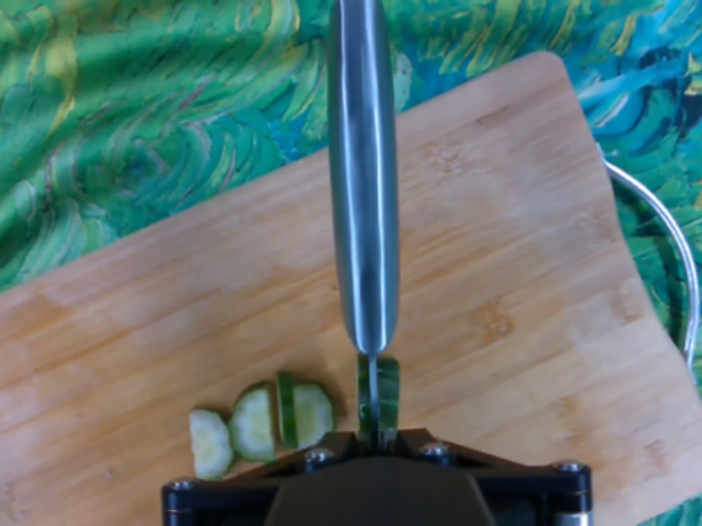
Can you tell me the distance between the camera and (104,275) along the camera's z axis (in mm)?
310

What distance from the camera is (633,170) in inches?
12.85

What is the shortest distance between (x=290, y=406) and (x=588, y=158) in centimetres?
18.3

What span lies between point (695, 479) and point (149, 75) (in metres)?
0.334

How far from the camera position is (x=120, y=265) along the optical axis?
310mm

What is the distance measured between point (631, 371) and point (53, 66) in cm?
31.0

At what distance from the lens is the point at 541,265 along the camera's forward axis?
0.315m

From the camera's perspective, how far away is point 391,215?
0.518ft

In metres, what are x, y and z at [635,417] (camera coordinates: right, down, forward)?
(0.142, 0.077, 0.323)

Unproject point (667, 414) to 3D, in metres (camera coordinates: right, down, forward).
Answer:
(0.158, 0.076, 0.323)

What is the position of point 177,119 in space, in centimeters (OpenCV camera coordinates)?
(-8.2, -6.8, 31.9)

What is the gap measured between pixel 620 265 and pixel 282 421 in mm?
178

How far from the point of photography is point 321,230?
31.2 cm

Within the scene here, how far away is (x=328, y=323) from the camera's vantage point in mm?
315

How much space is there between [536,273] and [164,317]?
17.7 cm

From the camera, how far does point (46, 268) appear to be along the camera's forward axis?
0.323m

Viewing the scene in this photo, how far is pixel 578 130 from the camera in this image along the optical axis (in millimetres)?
310

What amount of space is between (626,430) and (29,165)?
313mm
